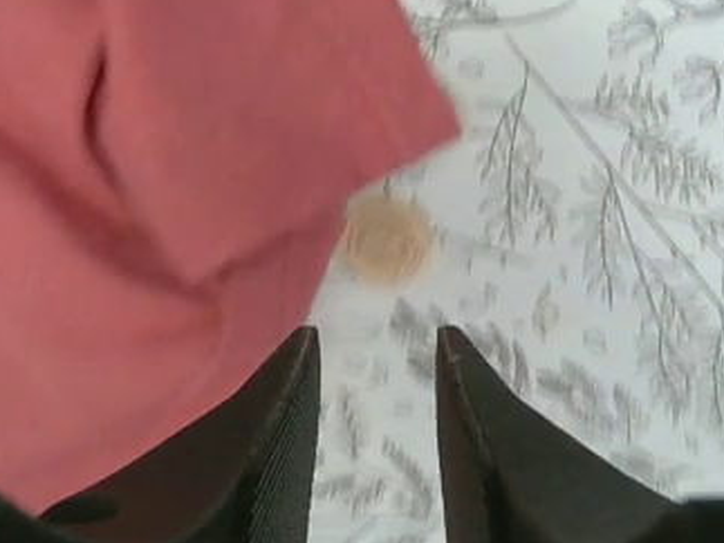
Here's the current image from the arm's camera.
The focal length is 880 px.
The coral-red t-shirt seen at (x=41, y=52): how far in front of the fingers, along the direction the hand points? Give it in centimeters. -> 10.9 cm
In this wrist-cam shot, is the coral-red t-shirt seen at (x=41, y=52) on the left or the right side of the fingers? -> left
